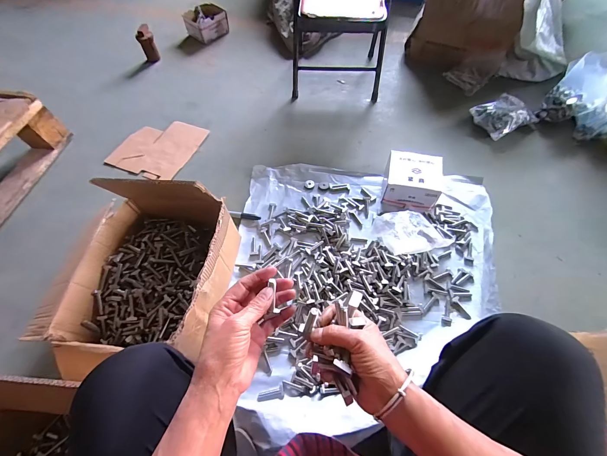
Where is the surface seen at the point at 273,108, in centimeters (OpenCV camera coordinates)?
(-11.2, -45.1, 108.6)

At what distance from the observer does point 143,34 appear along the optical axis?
120.6 cm

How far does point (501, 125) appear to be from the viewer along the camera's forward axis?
939 mm

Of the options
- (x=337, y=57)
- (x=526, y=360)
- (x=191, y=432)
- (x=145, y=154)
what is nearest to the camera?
(x=191, y=432)

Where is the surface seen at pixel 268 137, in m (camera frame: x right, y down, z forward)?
(-0.123, -0.320, 1.017)

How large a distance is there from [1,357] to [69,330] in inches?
11.93

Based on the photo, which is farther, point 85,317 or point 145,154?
point 145,154

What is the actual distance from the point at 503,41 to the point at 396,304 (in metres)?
1.04

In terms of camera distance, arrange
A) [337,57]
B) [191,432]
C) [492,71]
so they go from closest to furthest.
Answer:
[191,432], [492,71], [337,57]

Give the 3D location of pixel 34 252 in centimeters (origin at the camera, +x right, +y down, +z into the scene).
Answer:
(-75.7, 7.0, 80.9)

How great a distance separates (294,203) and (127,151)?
0.62 meters

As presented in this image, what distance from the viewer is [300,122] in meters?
1.05

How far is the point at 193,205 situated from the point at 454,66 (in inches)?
44.52

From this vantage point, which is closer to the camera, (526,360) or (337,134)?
(526,360)

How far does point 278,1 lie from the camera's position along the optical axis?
1.29 metres

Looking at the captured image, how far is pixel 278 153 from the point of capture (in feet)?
3.20

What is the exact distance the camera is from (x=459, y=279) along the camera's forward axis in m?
0.71

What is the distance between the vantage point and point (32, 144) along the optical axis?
95.1 centimetres

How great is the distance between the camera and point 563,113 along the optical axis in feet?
3.13

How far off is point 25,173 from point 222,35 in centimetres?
101.0

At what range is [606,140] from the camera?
2.980ft

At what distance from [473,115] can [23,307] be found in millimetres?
1475

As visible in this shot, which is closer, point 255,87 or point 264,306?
point 264,306
